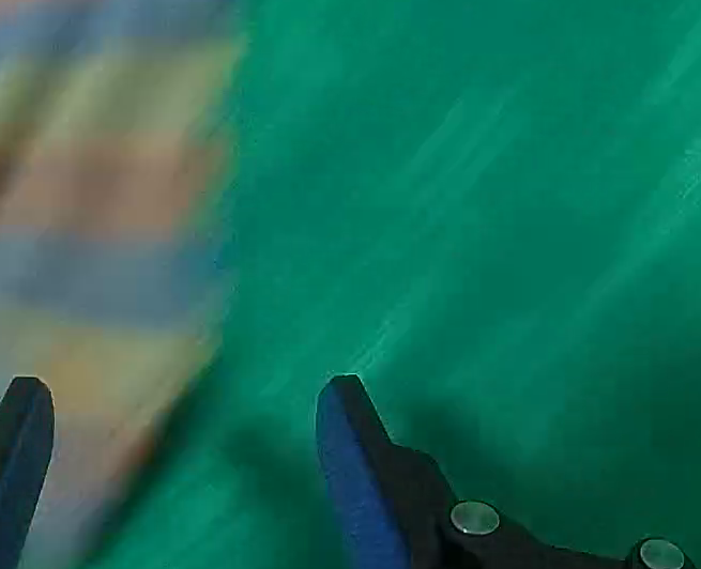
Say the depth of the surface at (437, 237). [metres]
0.154m

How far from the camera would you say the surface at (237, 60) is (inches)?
6.7in

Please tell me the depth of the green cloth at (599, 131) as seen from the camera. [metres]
0.145m

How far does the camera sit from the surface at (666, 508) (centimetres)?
14.6cm

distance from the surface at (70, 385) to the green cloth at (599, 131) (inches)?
6.1in

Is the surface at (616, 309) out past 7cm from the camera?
yes

